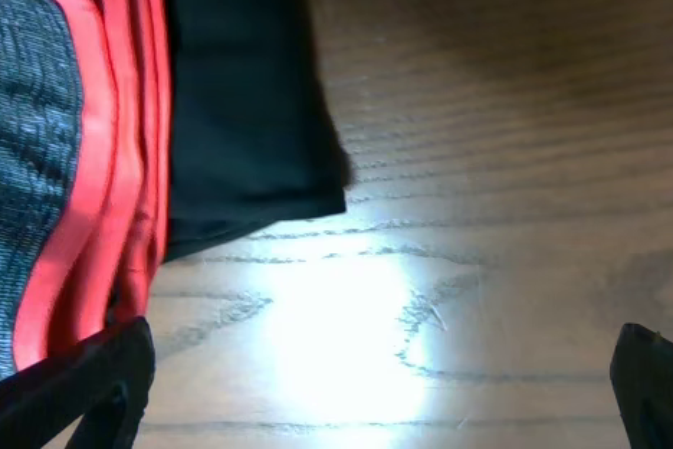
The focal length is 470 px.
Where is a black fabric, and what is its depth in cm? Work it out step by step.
Position in the image: (258, 161)
Edges: (173, 94), (321, 92)
Apparent span = √((321 - 173)² + (94 - 92)²) = 148 px
Real span ≈ 5.1 cm
Distance from the camera = focal length × real span / apparent span = 470 × 5.1 / 148 = 16.2 cm
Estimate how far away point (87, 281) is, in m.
0.151
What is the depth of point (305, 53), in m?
0.158
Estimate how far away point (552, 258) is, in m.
0.174
